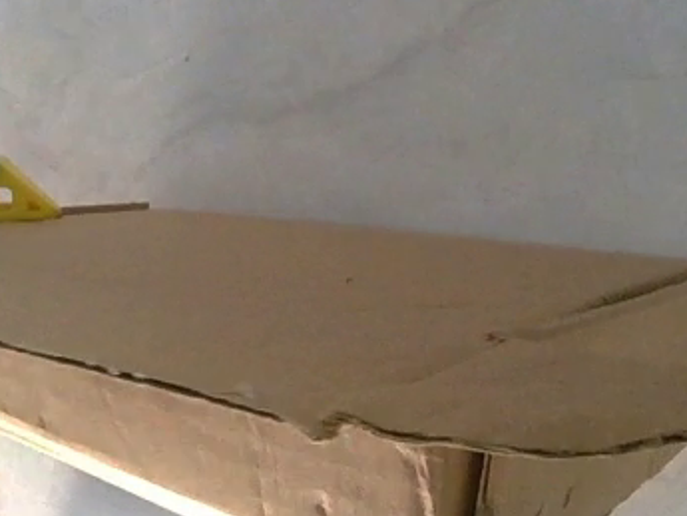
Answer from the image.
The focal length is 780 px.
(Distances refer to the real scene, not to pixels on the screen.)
1. Any idea how far pixel <337, 397> is from pixel <235, 110>? No need to be exact. Answer in a sentence.
Measured in 3D, the distance from pixel <337, 397> to pixel <235, 110> is 12 inches.
2. I need to know which of pixel <104, 12> and pixel <351, 405> is farther from the camera. Answer in a sentence.
Of the pair pixel <104, 12> and pixel <351, 405>, the one farther out is pixel <104, 12>.
3. How far is pixel <351, 405> from pixel <584, 170>? No need to be exact. Answer in a sentence.
Pixel <584, 170> lies at a distance from pixel <351, 405> of about 8 inches.
4. Please compare pixel <6, 479> and pixel <337, 397> and say which is nearer to the camera. Answer in a sentence.
Of pixel <6, 479> and pixel <337, 397>, the shallower in depth is pixel <337, 397>.
5. Please report the distance between the lens and pixel <255, 80>. No need to be exact. Answer in a sentence.
By my estimate, pixel <255, 80> is 16 inches from the camera.
6. Is pixel <584, 170> farther from the camera than pixel <235, 110>? (Y/N)
N.
7. How long would a straight line from pixel <6, 479> to pixel <104, 12> be? No need to be exact. Answer in a sentence.
Pixel <6, 479> and pixel <104, 12> are 12 inches apart.
